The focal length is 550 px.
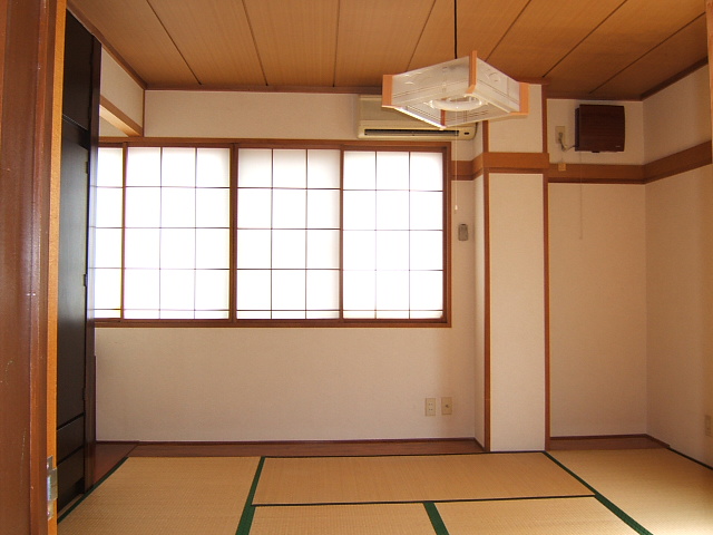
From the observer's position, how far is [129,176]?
4.44 meters

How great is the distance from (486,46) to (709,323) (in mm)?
2477

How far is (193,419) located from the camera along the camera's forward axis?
4344mm

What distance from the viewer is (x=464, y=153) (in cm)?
451

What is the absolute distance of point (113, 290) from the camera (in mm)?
4434

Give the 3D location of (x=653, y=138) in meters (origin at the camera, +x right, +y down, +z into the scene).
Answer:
(2.43, -1.05, 4.48)

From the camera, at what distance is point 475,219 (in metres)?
4.47

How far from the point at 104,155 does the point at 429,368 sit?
125 inches

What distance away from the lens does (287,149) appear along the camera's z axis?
4.50 metres

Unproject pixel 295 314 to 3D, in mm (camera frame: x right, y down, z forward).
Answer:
(-498, 388, 4480)

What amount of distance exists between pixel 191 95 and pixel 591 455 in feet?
13.6

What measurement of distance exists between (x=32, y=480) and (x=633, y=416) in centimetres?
472

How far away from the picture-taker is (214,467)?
3.75m

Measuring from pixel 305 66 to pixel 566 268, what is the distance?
104 inches

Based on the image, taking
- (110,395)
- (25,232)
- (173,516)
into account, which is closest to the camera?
(25,232)

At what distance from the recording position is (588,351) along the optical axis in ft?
14.9

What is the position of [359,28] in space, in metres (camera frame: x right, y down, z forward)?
(0.02, -1.46, 3.34)

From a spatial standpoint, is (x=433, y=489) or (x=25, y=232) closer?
(x=25, y=232)

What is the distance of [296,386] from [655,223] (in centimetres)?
321

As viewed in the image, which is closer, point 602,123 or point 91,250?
point 91,250

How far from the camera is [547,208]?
4.20 metres

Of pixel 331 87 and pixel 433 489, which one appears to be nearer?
pixel 433 489

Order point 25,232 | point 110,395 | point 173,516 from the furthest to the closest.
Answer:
point 110,395, point 173,516, point 25,232
